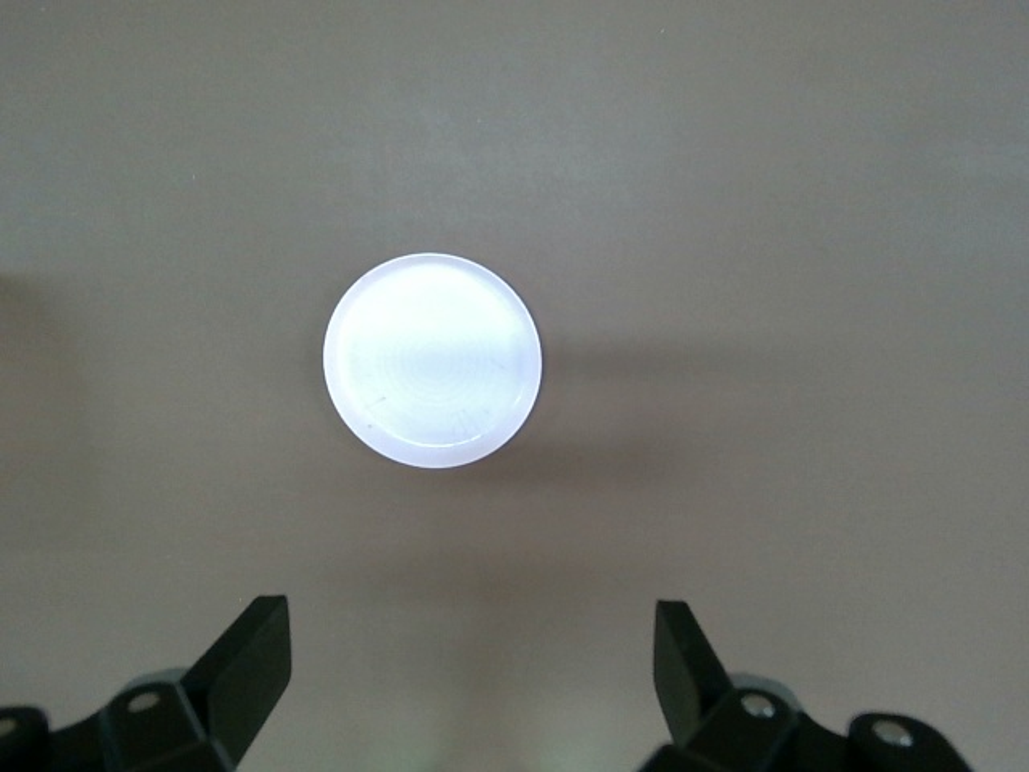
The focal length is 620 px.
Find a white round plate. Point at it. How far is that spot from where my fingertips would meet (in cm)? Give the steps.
Where the fingertips would meet: pixel (477, 615), depth ~ 16.4 cm
White round plate: pixel (434, 354), depth ~ 53.8 cm
Ahead = object depth - fingertip depth = 53.8 - 16.4 = 37.4 cm
Right of the fingertips ~ -6.1 cm
Down from the fingertips ~ -8.9 cm
Straight-line distance = sqrt(ahead**2 + right**2 + down**2) = sqrt(37.4**2 + (-6.1)**2 + (-8.9)**2) = 38.9 cm
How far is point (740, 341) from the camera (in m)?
0.536
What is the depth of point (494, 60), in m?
0.492
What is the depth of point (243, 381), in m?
0.548
